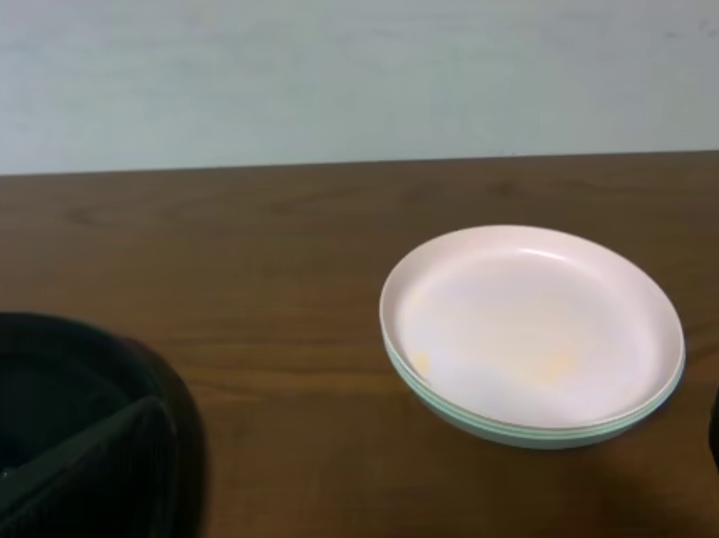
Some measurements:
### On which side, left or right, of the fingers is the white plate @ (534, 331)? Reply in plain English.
Horizontally, the white plate is offset from the gripper to the right.

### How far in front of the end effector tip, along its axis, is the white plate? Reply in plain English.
The along-axis distance from the fingertips to the white plate works out to 8.8 inches.

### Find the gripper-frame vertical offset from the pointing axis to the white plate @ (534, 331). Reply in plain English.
The up/down move of the end effector in its own frame that lines it up with the white plate @ (534, 331) is 5.2 inches down.

